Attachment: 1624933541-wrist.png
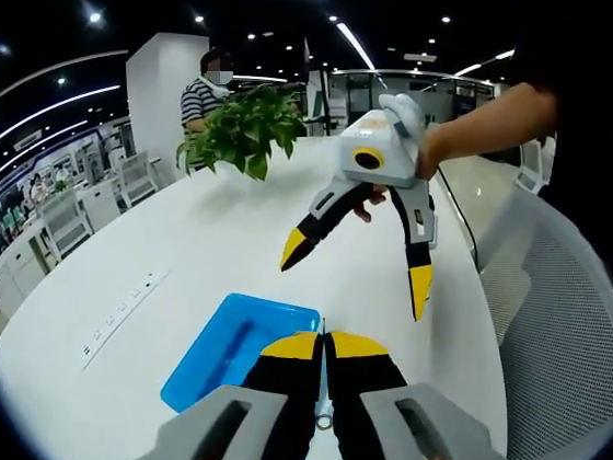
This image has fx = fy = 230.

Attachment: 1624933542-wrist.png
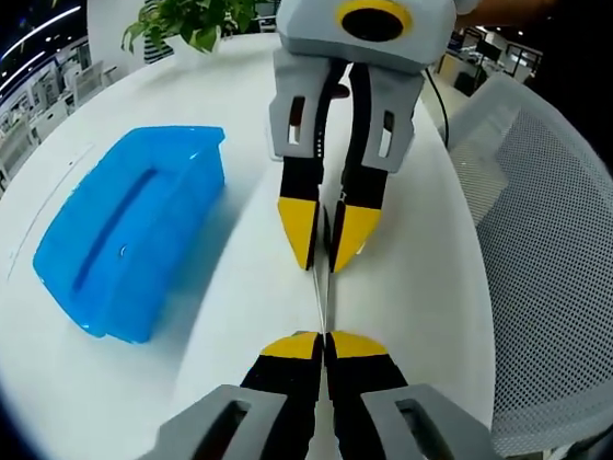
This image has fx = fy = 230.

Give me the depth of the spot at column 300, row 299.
0.5 feet
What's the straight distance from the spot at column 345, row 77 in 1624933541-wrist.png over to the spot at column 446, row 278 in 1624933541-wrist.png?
20.4 feet
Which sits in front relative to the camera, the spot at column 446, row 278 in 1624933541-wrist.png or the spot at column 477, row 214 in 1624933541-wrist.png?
the spot at column 446, row 278 in 1624933541-wrist.png
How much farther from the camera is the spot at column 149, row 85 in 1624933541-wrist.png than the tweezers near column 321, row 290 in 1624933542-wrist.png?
6.5 feet
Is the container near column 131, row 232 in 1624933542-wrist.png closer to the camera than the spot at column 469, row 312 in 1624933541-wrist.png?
yes
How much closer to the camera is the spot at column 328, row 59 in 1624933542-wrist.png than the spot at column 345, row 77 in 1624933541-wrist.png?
16.1 feet
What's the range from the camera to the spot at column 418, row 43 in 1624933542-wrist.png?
0.2 feet
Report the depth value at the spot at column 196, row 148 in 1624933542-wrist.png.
0.6 feet
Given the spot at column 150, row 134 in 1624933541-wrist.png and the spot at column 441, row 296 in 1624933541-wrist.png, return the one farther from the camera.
the spot at column 150, row 134 in 1624933541-wrist.png
